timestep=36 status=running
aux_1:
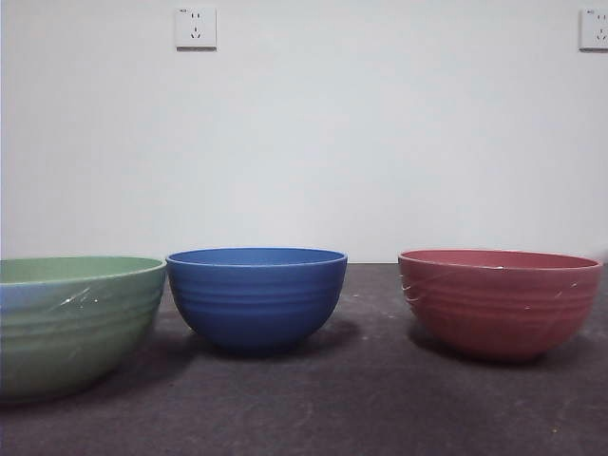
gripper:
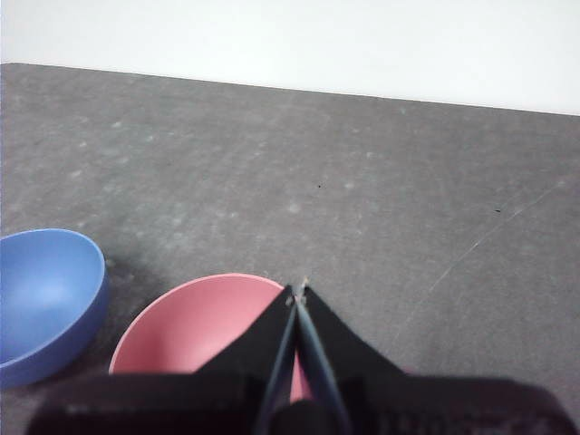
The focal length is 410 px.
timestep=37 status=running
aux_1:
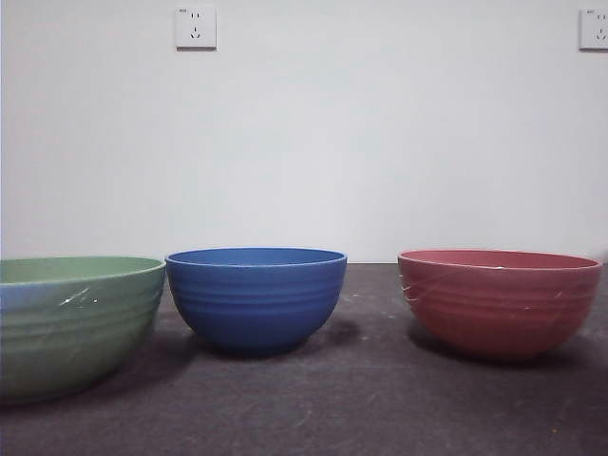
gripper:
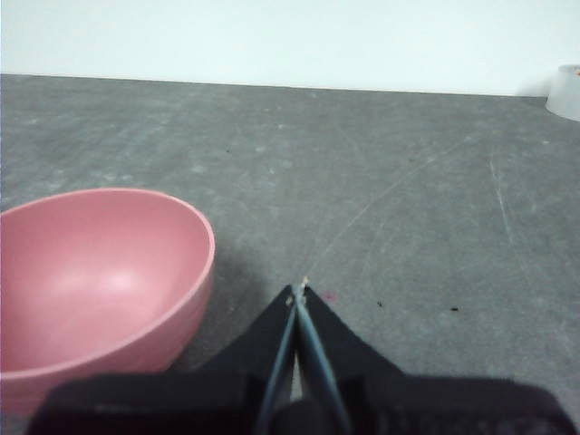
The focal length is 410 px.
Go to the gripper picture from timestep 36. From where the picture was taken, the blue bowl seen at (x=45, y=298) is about 16 inches away.
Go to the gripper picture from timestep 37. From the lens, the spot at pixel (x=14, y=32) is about 29 inches away.
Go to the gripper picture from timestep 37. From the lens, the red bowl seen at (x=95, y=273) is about 11 inches away.
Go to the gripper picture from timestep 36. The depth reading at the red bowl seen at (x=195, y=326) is 14 inches.
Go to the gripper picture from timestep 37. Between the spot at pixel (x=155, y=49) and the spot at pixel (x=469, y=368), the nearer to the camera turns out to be the spot at pixel (x=469, y=368).
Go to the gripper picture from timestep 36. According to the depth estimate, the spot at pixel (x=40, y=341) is 15 inches from the camera.
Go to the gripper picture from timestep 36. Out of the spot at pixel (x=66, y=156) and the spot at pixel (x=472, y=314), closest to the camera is the spot at pixel (x=472, y=314).
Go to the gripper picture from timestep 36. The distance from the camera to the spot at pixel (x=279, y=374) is 4 inches.
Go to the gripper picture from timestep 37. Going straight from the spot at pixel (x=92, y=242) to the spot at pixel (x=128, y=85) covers 21 inches.
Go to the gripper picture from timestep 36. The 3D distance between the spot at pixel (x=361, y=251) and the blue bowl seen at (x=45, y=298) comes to 13 inches.
